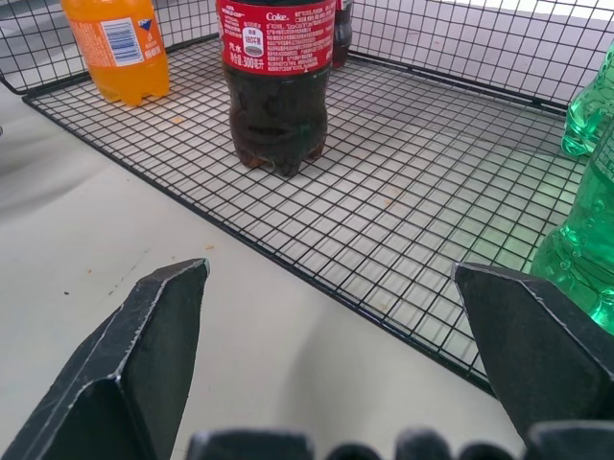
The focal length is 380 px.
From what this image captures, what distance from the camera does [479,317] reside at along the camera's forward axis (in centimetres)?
9.1

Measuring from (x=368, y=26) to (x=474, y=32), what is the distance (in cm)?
10.2

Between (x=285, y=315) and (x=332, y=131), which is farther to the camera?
(x=332, y=131)

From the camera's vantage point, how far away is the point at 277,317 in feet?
0.567

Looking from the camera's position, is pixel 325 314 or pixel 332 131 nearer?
pixel 325 314

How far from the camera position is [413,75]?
1.197ft

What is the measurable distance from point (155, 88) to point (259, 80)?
0.517ft

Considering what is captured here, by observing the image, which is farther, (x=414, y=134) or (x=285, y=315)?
(x=414, y=134)

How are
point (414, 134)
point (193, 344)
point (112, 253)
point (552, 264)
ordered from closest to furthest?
1. point (193, 344)
2. point (552, 264)
3. point (112, 253)
4. point (414, 134)

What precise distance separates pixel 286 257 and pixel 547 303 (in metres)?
0.141

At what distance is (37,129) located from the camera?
294mm

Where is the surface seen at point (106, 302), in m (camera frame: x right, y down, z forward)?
(-0.093, 0.034, 0.179)

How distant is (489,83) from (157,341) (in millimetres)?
400

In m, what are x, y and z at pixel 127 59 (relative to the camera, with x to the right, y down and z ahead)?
(-0.133, -0.130, 0.287)

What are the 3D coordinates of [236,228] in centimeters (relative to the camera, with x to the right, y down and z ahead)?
(-3.7, -0.1, 21.5)

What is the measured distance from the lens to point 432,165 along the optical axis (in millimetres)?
262

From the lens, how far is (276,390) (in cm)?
14.8

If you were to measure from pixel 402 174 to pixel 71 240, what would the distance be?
204 mm

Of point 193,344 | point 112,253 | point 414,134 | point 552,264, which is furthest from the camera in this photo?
point 414,134

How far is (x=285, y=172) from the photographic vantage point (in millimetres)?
247

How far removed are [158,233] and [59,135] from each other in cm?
14.9

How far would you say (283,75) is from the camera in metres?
0.200

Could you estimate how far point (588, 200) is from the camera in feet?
0.451
